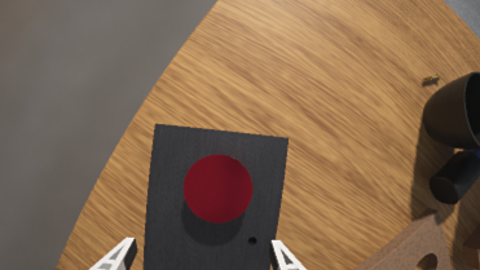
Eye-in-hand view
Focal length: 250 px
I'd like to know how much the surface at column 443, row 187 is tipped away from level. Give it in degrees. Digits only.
90
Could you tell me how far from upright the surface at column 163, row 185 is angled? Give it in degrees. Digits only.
90
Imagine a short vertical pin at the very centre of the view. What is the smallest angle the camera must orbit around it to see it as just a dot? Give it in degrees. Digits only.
5
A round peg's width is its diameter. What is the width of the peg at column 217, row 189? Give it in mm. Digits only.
40
